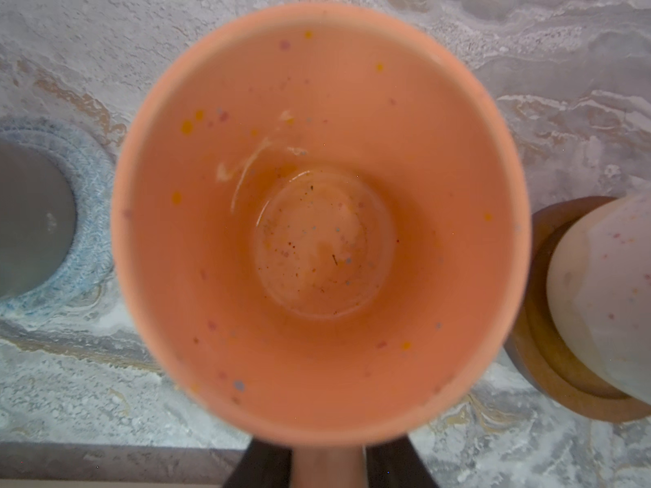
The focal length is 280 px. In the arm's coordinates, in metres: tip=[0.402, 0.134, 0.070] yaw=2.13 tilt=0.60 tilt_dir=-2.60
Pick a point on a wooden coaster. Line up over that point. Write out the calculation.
Wooden coaster: pixel (544, 371)
Going straight down, the gripper lands at: (325, 394)
Gap right in the picture ≈ 0.114 m
Gap up in the picture ≈ -0.009 m, ignoring height (the point only appears above the landing spot because of the viewpoint)
Picture right, in the arm's axes = (cos(yaw), sin(yaw)) = (cos(2.13), sin(2.13)) = (-0.531, 0.848)
Picture up, in the arm's axes = (-sin(yaw), cos(yaw)) = (-0.848, -0.531)
Move = gap right · picture right + gap up · picture up = 0.114 · (-0.531, 0.848) + (-0.009) · (-0.848, -0.531) = (-0.053, 0.101) m
New position = tip + move = (0.402, 0.134) + (-0.053, 0.101) = (0.349, 0.235) m
Length of the move = √((-0.053)² + 0.101²) = 0.114 m
Lined up before the move (within 0.02 m)? 0.114 ≥ 0.02, so no
